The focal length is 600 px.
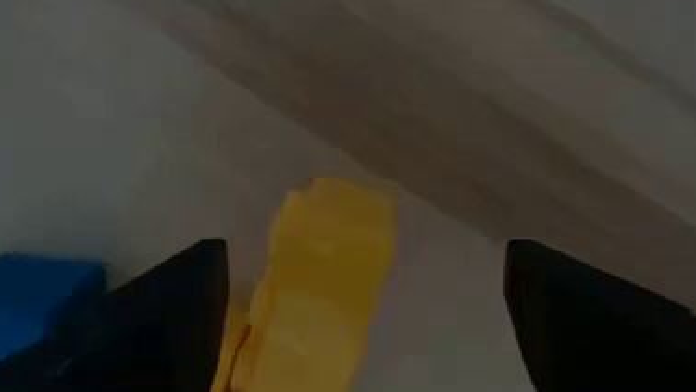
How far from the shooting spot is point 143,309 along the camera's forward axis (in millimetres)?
75

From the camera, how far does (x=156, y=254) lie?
14.9cm

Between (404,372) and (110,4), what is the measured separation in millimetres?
114

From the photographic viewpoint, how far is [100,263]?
0.148 metres

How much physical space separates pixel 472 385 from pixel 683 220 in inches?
2.47

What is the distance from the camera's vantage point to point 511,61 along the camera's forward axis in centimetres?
13.2

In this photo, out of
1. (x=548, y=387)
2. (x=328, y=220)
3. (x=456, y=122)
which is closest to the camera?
(x=548, y=387)

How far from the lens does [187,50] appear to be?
13.5cm

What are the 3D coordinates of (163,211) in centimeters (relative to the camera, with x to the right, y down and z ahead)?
(-4.5, 0.4, 14.6)

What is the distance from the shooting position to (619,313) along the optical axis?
77 mm

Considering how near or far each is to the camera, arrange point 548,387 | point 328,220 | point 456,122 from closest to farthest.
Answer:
point 548,387, point 328,220, point 456,122

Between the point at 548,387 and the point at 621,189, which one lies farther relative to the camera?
the point at 621,189

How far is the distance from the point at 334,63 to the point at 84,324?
82 mm

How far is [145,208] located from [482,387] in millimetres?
94

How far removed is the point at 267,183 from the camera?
142mm

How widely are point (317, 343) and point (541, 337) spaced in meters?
0.042

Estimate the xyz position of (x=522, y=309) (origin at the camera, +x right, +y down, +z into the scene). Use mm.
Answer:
(28, 18, 101)

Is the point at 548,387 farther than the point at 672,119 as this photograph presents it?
No

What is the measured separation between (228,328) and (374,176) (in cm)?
4.8

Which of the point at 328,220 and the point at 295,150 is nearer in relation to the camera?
the point at 328,220

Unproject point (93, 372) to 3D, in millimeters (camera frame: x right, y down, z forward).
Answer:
(-26, 18, 60)

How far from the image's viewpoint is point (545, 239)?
142 millimetres

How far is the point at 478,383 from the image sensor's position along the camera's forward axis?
153 millimetres
